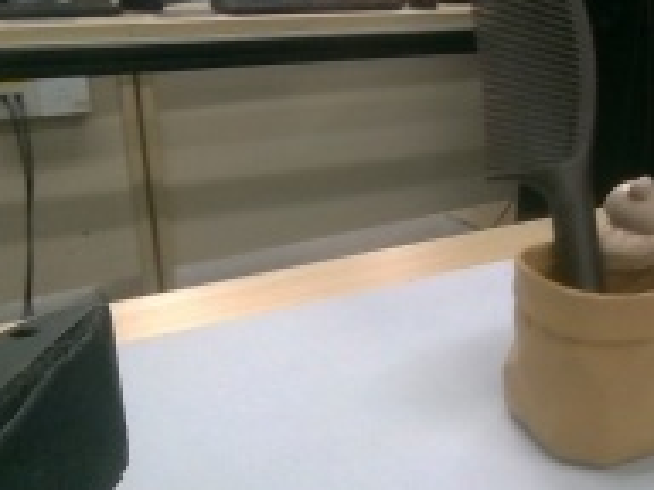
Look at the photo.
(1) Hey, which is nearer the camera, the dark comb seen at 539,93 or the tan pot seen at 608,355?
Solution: The closer one is the tan pot.
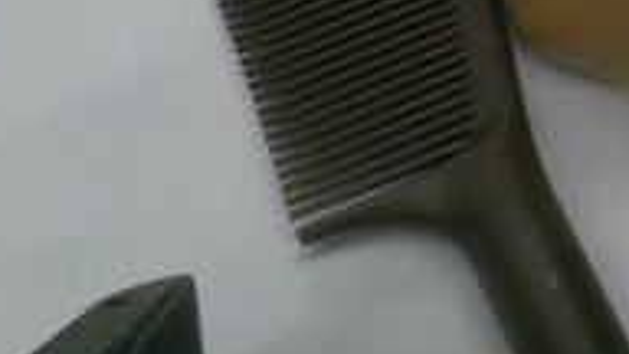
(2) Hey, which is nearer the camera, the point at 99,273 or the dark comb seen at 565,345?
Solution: The closer one is the dark comb seen at 565,345.
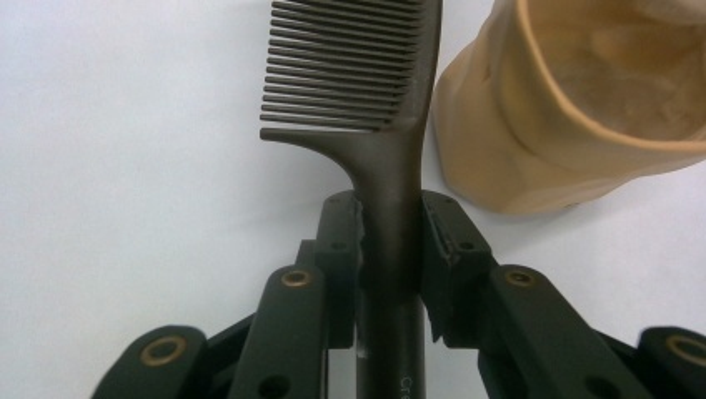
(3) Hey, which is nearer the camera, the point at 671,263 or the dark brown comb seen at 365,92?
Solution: The closer one is the dark brown comb seen at 365,92.
